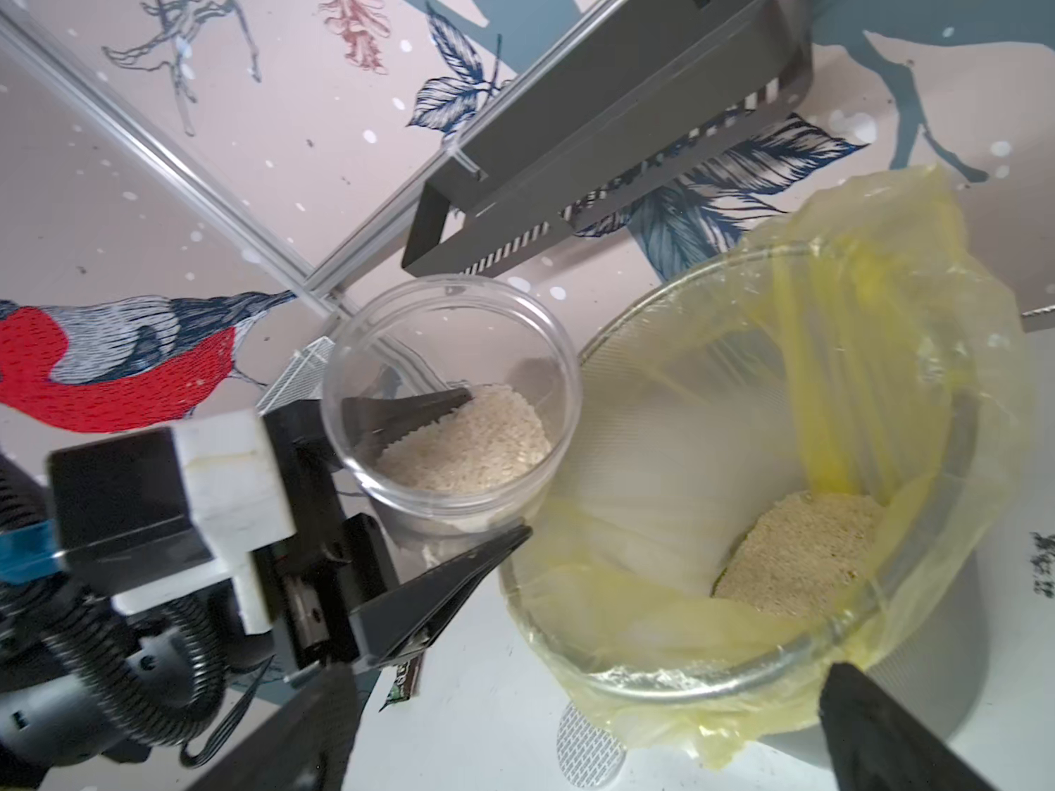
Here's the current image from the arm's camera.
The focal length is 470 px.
I'm curious how wide the yellow bag is. Use centimetres. Format: JSON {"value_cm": 23.9}
